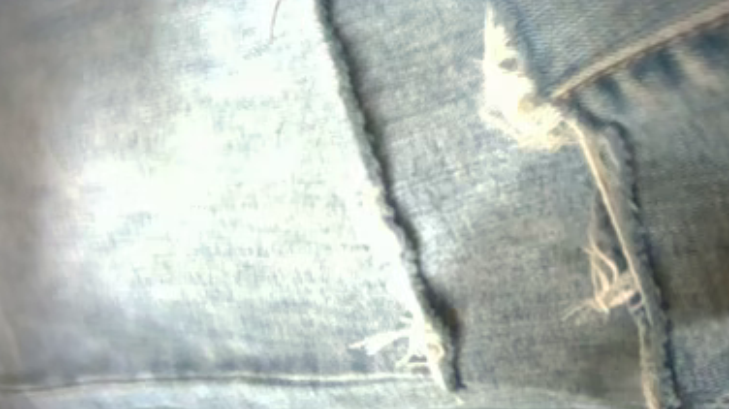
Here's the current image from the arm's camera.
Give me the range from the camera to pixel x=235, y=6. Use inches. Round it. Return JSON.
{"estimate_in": 7}

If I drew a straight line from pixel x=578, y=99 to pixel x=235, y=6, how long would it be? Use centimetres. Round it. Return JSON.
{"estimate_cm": 9}

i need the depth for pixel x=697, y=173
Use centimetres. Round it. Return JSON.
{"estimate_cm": 12}

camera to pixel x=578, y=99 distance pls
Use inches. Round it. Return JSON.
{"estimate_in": 5}

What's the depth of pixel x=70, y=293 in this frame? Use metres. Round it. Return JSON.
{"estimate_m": 0.27}

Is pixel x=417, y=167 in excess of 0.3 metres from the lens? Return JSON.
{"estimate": false}

